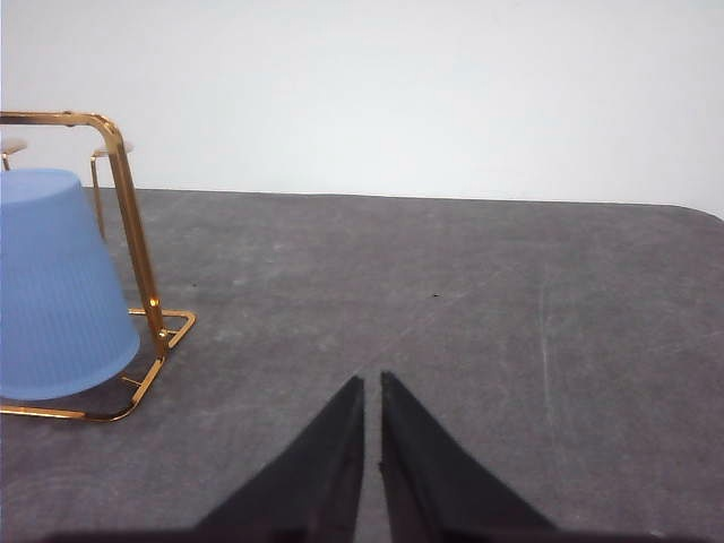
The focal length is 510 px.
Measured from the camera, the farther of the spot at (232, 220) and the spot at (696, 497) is the spot at (232, 220).
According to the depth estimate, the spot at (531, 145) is 0.683 meters from the camera.
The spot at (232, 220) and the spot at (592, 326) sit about 0.423 meters from each other.
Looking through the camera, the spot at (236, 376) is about 0.357 meters away.
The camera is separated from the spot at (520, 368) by 0.368 meters.
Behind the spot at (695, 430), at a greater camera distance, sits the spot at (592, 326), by 0.106 meters.
